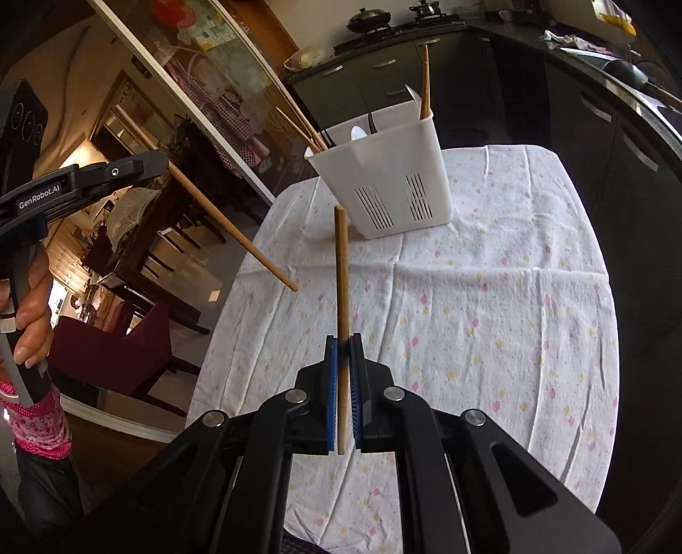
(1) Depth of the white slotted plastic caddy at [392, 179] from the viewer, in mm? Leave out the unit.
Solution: 278
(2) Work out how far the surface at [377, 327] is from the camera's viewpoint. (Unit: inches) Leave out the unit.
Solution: 12.0
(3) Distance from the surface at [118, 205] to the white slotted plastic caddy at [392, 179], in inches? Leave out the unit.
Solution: 88.9
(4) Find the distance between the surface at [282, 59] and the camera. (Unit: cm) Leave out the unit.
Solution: 140.3
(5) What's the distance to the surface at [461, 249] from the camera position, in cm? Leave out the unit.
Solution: 30.5
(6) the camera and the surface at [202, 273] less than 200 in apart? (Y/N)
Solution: Y
